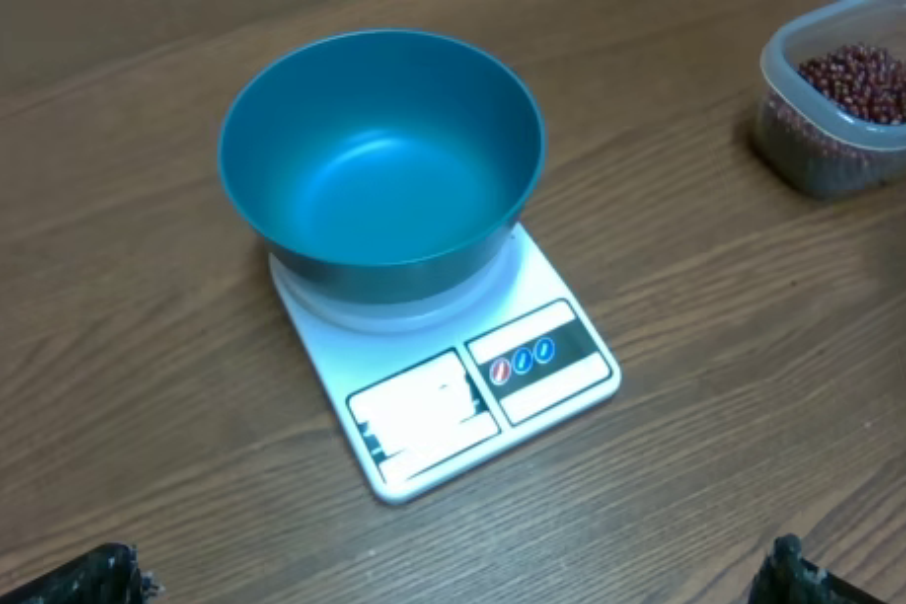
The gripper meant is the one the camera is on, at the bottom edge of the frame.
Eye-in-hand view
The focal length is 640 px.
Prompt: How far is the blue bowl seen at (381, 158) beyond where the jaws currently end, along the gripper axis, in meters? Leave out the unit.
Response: 0.343

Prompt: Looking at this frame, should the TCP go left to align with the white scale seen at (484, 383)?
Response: Nope.

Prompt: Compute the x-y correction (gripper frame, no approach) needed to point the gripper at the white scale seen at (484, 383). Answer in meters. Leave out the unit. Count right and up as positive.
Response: (0.016, -0.097)

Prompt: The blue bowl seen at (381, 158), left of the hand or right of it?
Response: left

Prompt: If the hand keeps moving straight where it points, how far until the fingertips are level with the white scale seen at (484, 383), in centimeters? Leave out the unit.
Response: 24.1

